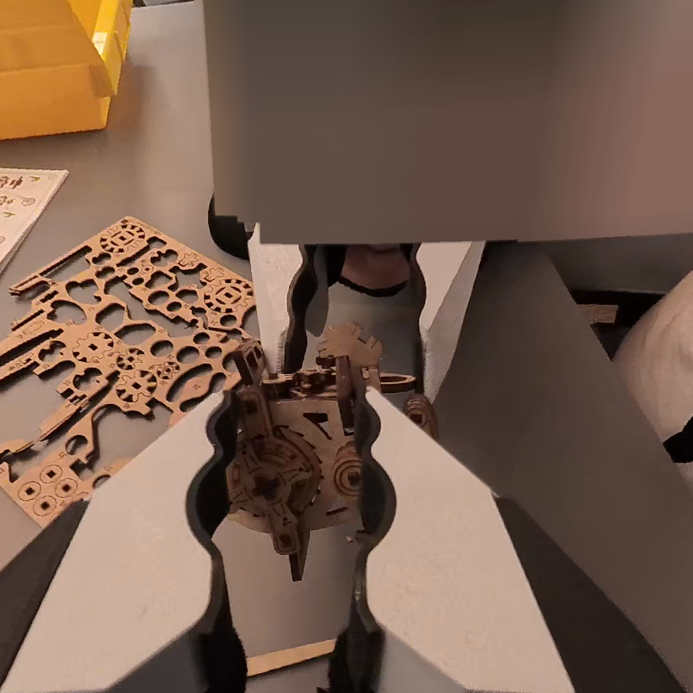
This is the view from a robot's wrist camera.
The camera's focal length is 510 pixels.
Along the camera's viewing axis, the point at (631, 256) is 52.3 cm out.
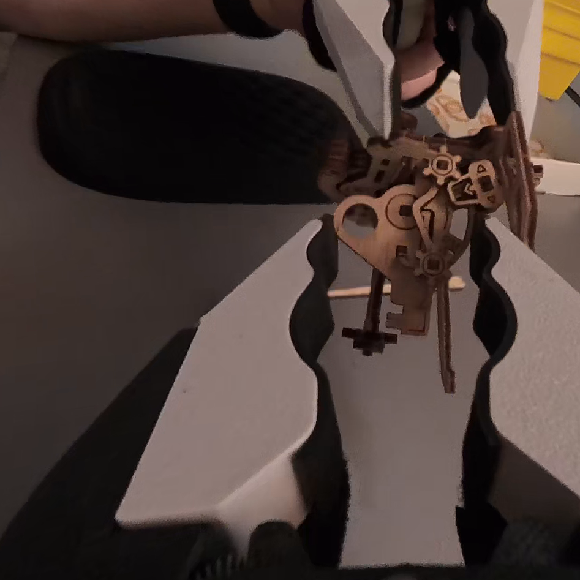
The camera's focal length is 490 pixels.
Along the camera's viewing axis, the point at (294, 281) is 10.8 cm out.
